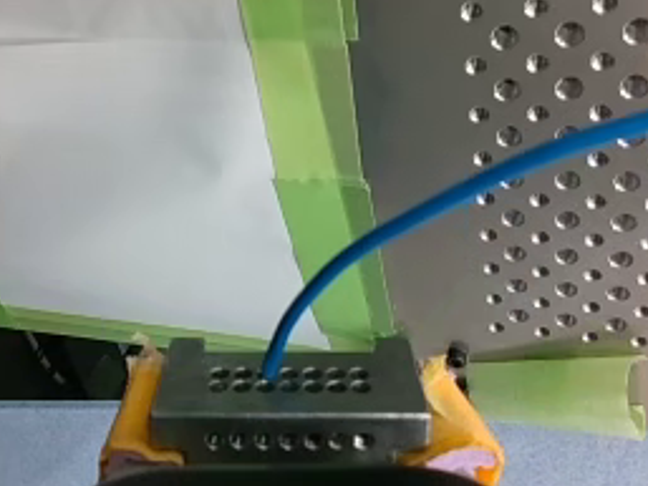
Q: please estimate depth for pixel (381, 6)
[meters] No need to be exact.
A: Approx. 0.26 m
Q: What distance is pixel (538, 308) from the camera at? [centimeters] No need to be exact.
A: Approx. 34 cm
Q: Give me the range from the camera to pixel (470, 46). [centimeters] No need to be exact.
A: Approx. 26 cm
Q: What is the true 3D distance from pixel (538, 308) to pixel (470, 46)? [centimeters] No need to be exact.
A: Approx. 13 cm
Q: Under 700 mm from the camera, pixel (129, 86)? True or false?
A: True
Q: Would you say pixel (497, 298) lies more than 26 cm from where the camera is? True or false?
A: True
